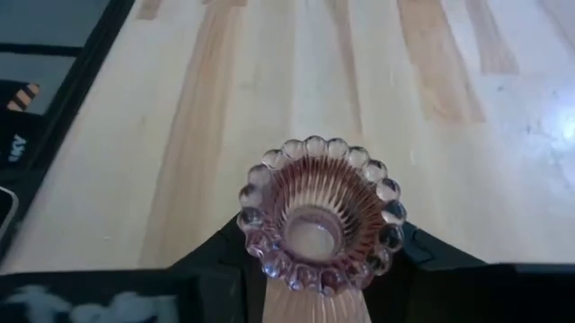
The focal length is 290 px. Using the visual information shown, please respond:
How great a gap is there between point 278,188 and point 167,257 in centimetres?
9.1

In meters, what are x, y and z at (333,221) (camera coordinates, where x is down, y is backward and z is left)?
(0.018, -0.085, -0.014)

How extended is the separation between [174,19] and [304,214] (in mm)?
217

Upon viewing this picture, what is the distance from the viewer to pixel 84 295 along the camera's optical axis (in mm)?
33

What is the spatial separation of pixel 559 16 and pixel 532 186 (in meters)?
0.19

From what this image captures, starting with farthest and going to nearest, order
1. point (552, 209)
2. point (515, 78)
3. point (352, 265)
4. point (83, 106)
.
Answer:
1. point (515, 78)
2. point (83, 106)
3. point (552, 209)
4. point (352, 265)

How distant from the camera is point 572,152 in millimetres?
182

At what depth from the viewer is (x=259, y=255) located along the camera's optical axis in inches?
2.67

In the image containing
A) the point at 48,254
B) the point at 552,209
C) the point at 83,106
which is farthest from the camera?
the point at 83,106

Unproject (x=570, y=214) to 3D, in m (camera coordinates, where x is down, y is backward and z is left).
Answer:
(0.031, -0.161, -0.158)

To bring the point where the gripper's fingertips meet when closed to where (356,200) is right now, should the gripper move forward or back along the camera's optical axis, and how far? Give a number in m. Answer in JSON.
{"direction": "back", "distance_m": 0.028}

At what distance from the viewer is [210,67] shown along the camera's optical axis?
8.20 inches

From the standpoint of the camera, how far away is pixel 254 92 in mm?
197

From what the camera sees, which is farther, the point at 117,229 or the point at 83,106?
the point at 83,106

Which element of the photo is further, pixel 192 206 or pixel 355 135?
pixel 355 135

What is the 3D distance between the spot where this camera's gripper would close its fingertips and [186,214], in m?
0.08

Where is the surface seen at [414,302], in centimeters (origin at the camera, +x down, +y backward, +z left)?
(3.0, -6.1, -2.7)

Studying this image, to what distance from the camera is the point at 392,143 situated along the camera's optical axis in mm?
181

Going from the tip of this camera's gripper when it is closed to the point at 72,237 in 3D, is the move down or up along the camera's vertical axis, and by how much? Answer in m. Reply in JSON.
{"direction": "down", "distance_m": 0.021}

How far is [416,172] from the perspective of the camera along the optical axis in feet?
0.56

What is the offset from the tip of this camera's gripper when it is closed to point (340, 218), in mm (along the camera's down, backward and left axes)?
(-2, 25, -5)

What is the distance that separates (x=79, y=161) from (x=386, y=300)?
0.17 metres

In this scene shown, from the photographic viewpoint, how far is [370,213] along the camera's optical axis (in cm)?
7.7

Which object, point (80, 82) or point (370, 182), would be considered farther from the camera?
point (80, 82)

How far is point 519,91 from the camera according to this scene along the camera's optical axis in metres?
0.21

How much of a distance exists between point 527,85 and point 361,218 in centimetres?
21.5
